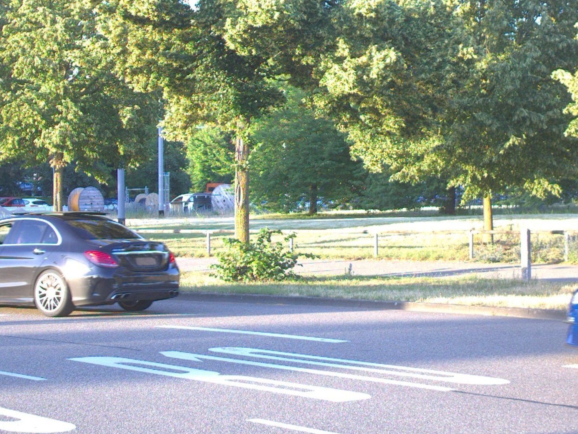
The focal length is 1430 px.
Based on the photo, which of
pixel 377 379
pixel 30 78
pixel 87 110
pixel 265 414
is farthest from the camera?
pixel 30 78

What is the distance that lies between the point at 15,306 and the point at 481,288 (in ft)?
24.5

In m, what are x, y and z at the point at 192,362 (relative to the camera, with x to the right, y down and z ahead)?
(-0.92, 1.38, 13.67)

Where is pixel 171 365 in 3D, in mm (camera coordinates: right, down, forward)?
(-1080, 1363, 13185)

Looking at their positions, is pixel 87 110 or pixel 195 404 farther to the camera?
pixel 87 110

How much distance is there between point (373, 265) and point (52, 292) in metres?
11.0

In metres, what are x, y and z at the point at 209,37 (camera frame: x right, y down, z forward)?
(-1.43, -3.19, 25.62)

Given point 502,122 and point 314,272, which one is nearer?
point 314,272

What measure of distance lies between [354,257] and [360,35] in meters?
8.05

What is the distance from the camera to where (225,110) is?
28049 mm

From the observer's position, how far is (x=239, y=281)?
24.9m

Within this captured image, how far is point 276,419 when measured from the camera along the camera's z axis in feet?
32.7

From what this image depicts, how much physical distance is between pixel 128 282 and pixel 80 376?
251 inches

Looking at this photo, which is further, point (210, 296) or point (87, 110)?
point (87, 110)

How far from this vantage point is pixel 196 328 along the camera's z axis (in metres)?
17.0

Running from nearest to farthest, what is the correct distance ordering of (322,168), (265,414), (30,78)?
1. (265,414)
2. (30,78)
3. (322,168)

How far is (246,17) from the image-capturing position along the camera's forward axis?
23.9 metres

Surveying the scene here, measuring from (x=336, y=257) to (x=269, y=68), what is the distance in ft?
22.6

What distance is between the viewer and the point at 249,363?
1347cm

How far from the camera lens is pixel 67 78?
121ft

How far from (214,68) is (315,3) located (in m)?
2.70

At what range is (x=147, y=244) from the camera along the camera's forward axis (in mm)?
19022

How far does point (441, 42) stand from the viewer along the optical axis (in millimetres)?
25552
